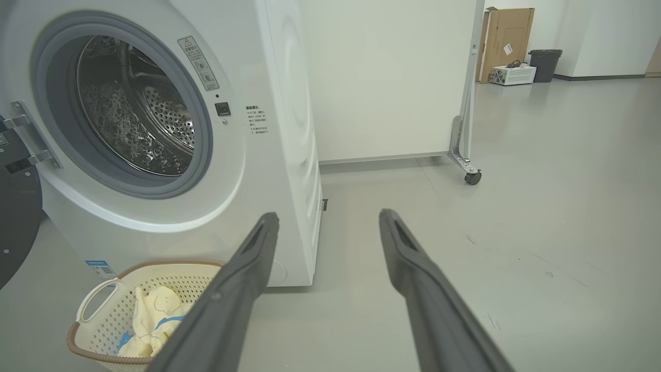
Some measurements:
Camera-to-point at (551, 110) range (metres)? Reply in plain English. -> Its depth is about 1.673 m.
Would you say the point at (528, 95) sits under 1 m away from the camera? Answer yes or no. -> no
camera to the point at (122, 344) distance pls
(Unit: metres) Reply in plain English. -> Approximately 0.524 m.
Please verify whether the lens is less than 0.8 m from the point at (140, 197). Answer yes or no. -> yes
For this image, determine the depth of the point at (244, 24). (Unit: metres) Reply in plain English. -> I'd say 0.352 m.
